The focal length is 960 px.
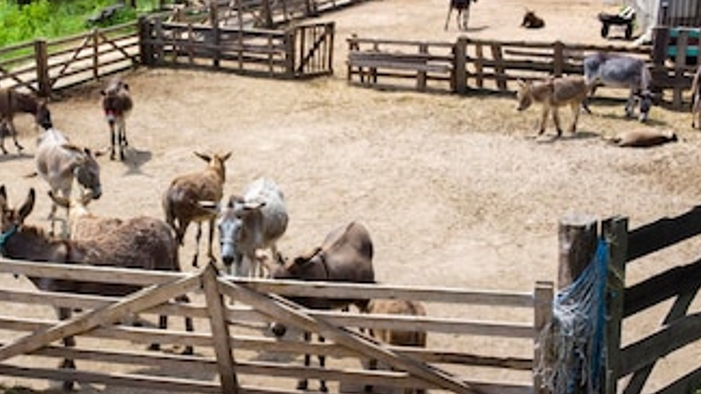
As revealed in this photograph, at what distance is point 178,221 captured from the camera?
34.6ft

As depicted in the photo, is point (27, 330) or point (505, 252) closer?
point (27, 330)

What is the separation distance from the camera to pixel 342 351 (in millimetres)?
6793

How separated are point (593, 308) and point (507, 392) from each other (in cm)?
96

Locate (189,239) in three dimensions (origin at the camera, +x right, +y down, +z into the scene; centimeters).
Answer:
(-199, 52, 1172)

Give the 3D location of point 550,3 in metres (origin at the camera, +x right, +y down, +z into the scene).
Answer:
(6.43, -6.28, 32.50)

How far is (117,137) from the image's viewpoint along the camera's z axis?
51.8 ft

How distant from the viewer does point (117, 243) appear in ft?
27.5

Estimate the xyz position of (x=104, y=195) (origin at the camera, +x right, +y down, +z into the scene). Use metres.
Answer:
(-3.46, -0.02, 13.28)

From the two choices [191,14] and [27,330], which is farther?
[191,14]

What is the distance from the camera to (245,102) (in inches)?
743

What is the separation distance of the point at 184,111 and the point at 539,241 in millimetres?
8928

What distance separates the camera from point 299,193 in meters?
13.2

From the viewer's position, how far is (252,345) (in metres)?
6.93

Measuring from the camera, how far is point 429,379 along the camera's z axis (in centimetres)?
677

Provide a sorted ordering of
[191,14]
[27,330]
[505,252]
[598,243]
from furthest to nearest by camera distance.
[191,14] > [505,252] > [27,330] > [598,243]

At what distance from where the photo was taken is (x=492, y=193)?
13147 mm

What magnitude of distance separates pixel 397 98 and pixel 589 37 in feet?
29.2

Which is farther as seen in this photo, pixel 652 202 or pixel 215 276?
pixel 652 202

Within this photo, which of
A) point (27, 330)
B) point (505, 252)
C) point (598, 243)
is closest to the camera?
point (598, 243)

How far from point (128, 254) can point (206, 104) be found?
1066 centimetres

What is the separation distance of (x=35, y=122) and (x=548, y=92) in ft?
28.9

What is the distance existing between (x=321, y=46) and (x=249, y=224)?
14012 millimetres
